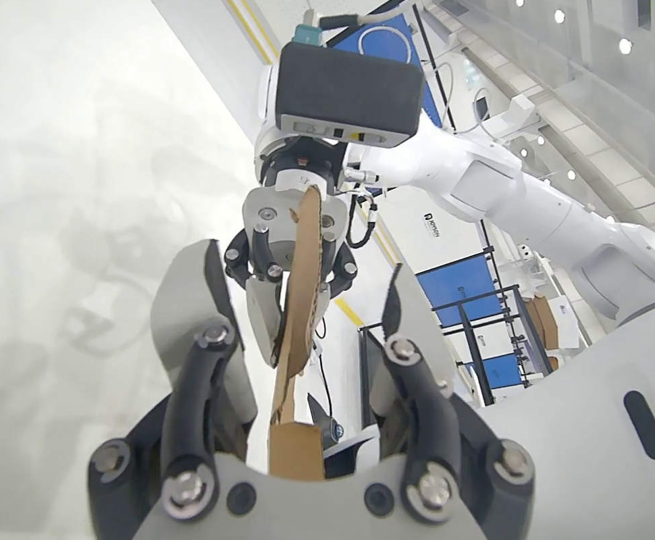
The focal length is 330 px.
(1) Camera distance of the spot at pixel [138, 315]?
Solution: 29cm
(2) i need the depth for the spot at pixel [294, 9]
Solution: 241cm
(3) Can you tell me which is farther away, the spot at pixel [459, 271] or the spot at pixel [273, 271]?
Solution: the spot at pixel [459, 271]
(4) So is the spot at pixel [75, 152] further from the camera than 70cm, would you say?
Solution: no
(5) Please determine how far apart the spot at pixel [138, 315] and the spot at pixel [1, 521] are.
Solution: 17cm
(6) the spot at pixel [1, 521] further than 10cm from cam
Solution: yes
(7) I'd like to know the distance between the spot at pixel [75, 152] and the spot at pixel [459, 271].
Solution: 394cm
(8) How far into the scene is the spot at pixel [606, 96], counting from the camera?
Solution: 389cm
